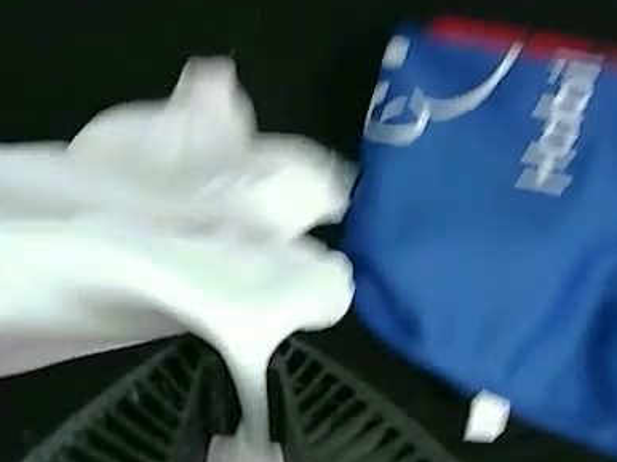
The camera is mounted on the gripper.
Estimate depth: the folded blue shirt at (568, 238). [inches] about 12.1 inches
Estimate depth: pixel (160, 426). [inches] about 4.1 inches
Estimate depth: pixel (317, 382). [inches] about 4.6 inches
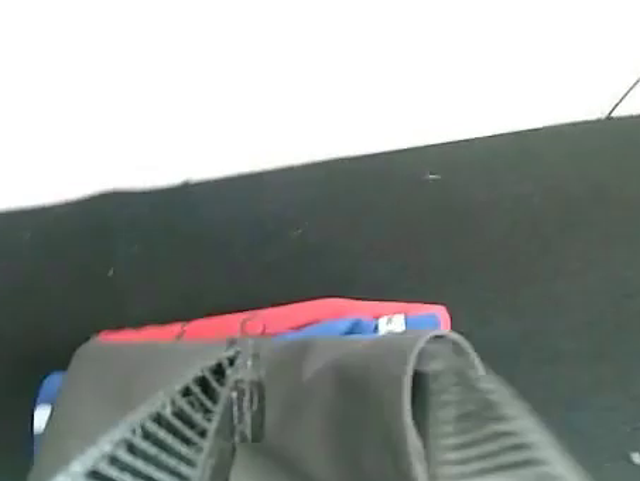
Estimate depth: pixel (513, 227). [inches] about 15.5 inches
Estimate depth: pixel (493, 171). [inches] about 16.4 inches
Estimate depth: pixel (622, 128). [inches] about 17.8 inches
